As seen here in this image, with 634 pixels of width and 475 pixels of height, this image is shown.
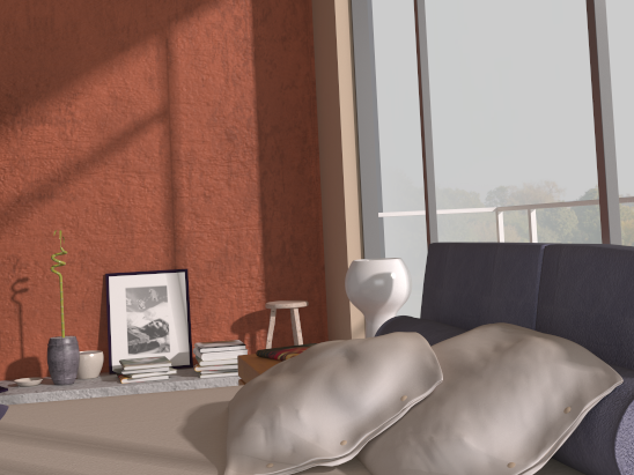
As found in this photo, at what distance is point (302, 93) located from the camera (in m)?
6.06

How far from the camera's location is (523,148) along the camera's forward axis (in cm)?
2228

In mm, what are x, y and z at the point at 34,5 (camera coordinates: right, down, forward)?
(-1597, -1312, 5737)

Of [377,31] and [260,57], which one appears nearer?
[260,57]

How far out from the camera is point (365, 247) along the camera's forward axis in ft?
18.1

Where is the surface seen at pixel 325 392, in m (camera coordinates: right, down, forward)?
(0.02, 0.30, 2.05)

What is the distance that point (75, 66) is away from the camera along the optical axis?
228 inches

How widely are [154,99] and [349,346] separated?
3969 millimetres

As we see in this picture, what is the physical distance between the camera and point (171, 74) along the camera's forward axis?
5.90 meters

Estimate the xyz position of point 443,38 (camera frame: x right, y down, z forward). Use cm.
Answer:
(288, -452, 2303)

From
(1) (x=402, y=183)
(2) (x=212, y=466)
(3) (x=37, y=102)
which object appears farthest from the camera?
(1) (x=402, y=183)

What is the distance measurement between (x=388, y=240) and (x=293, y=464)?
21980 mm

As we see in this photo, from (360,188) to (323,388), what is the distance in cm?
352

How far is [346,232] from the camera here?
5518 mm

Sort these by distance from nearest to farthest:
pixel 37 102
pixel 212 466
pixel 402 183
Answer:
pixel 212 466 → pixel 37 102 → pixel 402 183

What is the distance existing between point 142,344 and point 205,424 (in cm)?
339

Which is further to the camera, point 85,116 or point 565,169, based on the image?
point 565,169

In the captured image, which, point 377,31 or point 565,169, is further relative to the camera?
point 377,31

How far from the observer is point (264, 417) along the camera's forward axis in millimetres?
2072

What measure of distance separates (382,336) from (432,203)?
2.46 m

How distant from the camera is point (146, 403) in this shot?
2823mm

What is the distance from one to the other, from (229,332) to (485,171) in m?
17.4

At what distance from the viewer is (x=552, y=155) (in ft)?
72.2
